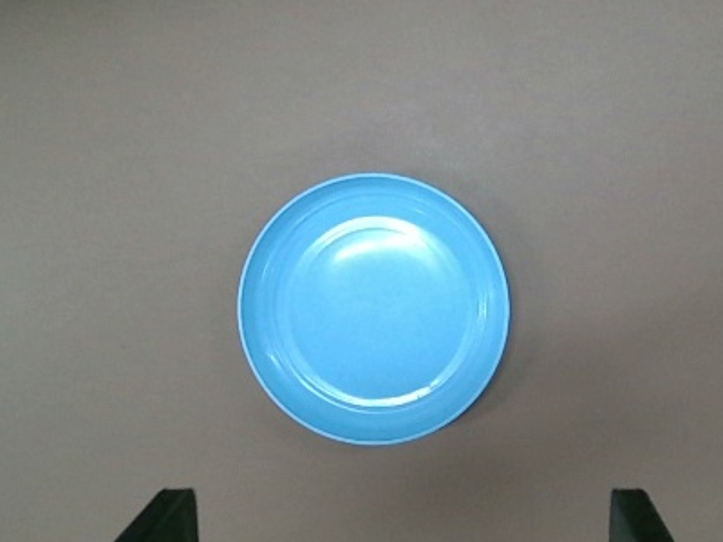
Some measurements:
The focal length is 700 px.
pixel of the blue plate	column 373, row 308
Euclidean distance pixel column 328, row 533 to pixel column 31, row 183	35.6 centimetres.
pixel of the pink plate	Pink plate not visible.
